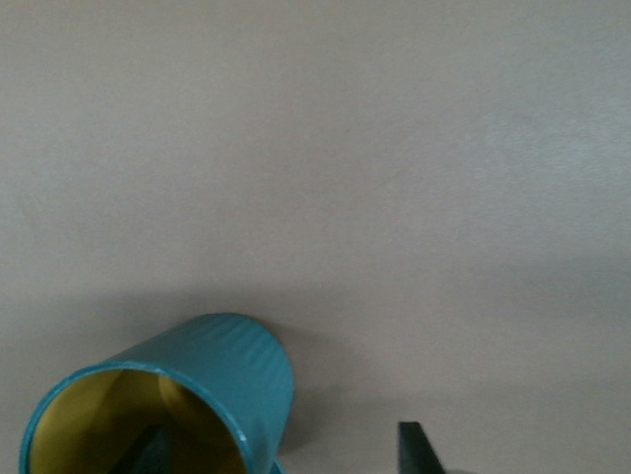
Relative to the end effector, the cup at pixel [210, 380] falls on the left.
